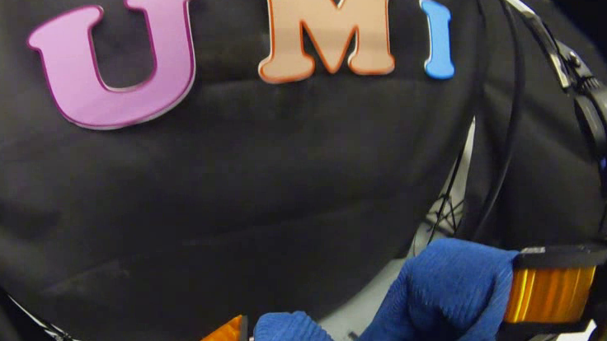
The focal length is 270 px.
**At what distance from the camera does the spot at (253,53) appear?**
Roughly 0.404 m.

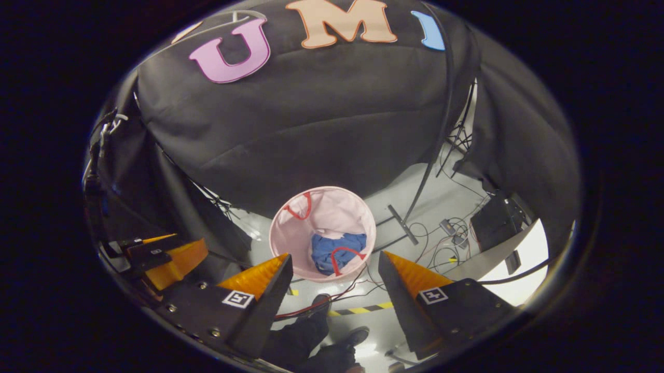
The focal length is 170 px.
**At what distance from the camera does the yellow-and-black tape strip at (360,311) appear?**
Roughly 0.650 m.

